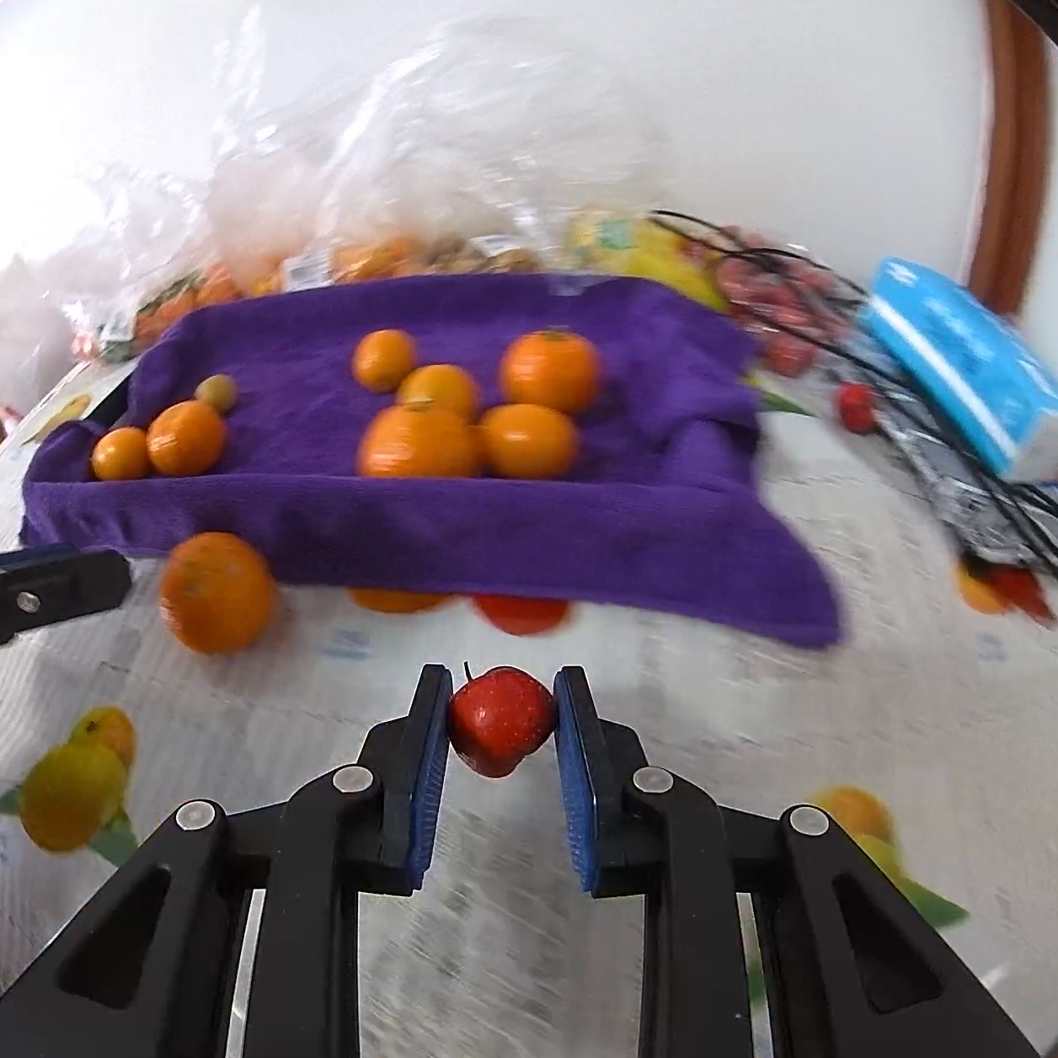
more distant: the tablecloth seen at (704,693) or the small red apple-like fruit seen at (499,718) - the tablecloth
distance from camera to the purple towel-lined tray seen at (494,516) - 6.1 inches
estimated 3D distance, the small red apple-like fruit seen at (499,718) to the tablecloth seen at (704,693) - 2.9 inches
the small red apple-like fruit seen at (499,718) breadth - 0.9 inches
